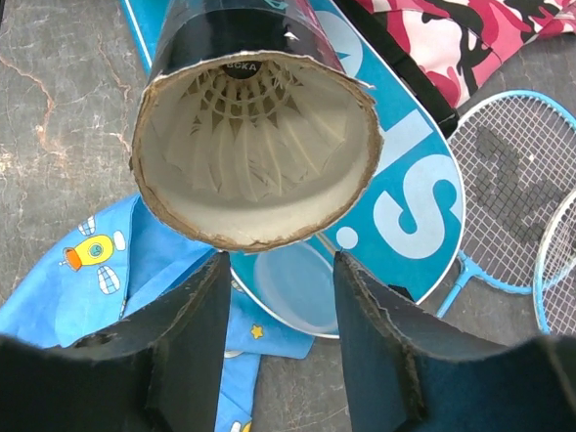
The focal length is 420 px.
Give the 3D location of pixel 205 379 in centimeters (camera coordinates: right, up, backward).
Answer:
(-1.9, -3.8, -9.7)

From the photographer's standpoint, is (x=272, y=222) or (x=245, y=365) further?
(x=245, y=365)

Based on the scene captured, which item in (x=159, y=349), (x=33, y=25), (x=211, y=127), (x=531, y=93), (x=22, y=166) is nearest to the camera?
(x=159, y=349)

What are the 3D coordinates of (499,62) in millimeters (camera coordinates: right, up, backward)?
(234, 171, -464)

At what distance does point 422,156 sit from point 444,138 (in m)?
0.028

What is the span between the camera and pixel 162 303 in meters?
0.096

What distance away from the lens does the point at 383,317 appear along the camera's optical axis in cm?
8.7

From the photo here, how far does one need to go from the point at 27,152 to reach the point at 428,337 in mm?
381

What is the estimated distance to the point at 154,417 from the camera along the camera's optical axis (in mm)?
61

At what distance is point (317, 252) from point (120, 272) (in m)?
0.167

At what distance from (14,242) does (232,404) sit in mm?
221

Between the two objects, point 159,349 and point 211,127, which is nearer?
point 159,349

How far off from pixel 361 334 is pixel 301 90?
0.246 ft

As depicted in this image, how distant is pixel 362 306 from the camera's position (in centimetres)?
9.4

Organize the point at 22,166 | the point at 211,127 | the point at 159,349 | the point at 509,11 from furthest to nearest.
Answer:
1. the point at 509,11
2. the point at 22,166
3. the point at 211,127
4. the point at 159,349

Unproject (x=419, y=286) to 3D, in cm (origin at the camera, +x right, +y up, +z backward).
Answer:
(11.9, -6.4, -38.6)

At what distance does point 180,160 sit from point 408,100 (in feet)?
1.091

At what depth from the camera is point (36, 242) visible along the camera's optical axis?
0.344 metres

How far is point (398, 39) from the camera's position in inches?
16.92

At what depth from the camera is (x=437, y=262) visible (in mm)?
392

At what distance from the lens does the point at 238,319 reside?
0.353 m

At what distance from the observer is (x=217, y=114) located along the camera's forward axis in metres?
0.134

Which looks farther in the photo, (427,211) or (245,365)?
(427,211)
